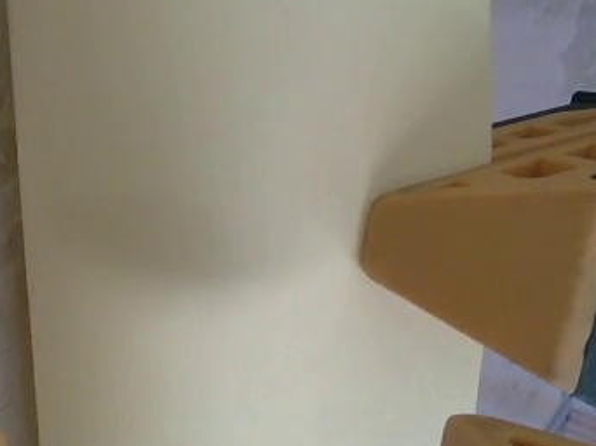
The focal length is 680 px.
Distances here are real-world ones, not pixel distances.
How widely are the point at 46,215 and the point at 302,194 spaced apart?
0.04 metres

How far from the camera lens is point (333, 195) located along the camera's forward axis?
0.12 meters

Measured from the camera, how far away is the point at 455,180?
124mm

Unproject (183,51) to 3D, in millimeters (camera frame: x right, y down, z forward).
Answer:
(-17, -25, 96)

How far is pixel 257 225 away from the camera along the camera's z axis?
10.8 centimetres

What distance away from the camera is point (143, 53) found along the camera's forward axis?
0.314 ft

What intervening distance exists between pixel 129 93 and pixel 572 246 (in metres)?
0.07

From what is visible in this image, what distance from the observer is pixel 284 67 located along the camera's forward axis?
0.339 ft

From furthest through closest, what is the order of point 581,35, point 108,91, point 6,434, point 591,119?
1. point 581,35
2. point 591,119
3. point 6,434
4. point 108,91

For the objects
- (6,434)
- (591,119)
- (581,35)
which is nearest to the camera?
(6,434)

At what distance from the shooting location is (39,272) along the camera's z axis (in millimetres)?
111

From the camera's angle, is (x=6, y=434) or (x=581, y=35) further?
(x=581, y=35)

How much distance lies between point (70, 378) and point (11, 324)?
16mm

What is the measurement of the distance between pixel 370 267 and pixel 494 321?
0.02m

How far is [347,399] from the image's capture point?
0.427 ft

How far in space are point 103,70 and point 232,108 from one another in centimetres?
2.0

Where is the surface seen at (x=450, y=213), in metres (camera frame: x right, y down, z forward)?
(0.025, -0.002, 0.115)

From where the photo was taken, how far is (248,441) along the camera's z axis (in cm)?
12.0

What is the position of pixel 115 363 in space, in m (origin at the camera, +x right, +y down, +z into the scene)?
(-0.030, 0.023, 0.111)

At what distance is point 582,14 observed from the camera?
0.40 m

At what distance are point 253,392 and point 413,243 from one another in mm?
37

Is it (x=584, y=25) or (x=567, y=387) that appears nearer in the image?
(x=567, y=387)

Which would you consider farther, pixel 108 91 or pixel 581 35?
pixel 581 35
